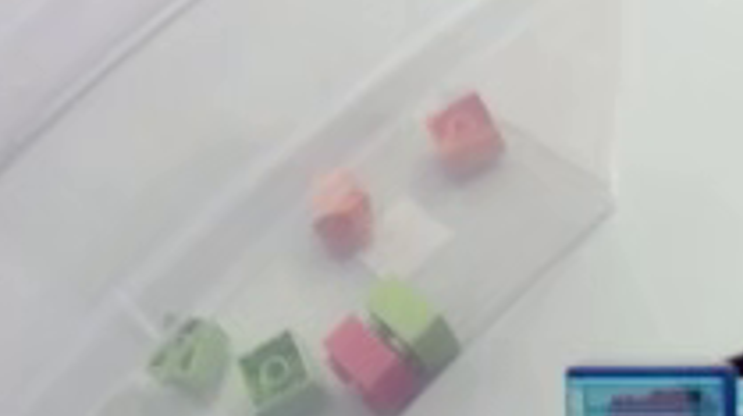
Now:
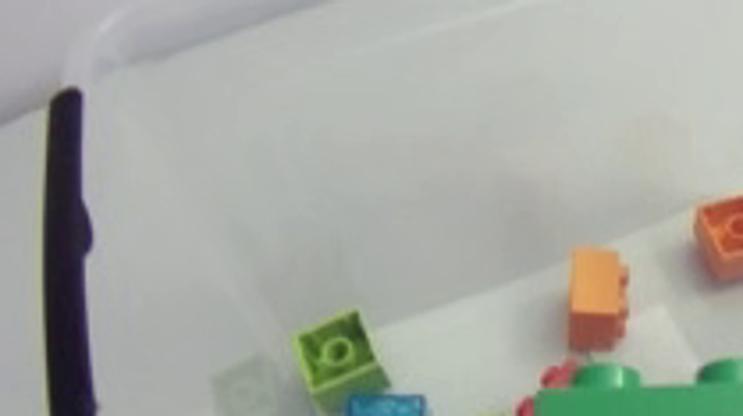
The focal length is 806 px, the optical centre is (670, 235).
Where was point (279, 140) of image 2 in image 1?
[48, 180]
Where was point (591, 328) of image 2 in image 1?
[341, 230]
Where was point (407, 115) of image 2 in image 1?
[132, 122]
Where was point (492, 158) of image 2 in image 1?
[215, 130]
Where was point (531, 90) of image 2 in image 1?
[218, 64]
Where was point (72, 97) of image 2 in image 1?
out of view
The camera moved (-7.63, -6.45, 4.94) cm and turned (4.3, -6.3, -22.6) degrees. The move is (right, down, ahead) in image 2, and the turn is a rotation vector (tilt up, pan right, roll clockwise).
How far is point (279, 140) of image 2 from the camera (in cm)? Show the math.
In image 1: (48, 180)
Lens distortion: too large to triangulate
Depth ≈ 25.1 cm
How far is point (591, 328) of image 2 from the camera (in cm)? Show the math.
In image 1: (341, 230)
Lens distortion: too large to triangulate
Depth ≈ 32.6 cm
